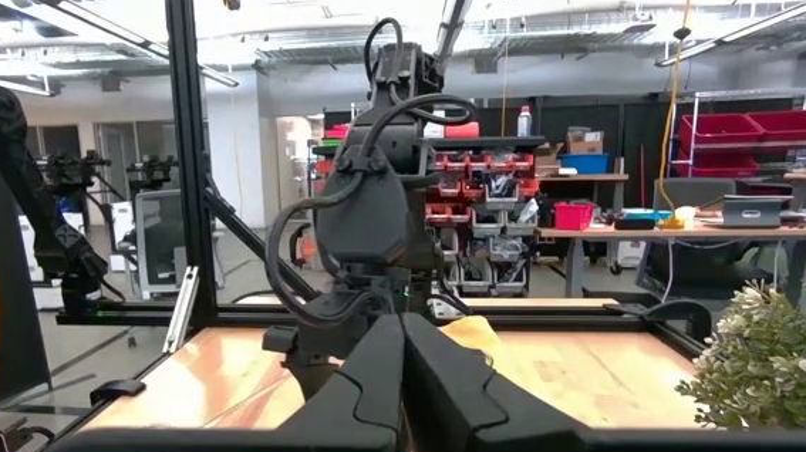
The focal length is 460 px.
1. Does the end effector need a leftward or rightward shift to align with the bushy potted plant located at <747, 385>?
right
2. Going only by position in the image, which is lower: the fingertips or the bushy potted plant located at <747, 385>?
the bushy potted plant located at <747, 385>
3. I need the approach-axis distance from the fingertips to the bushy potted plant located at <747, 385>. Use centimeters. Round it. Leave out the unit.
13
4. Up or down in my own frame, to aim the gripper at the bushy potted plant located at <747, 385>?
down
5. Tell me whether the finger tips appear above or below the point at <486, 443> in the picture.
above
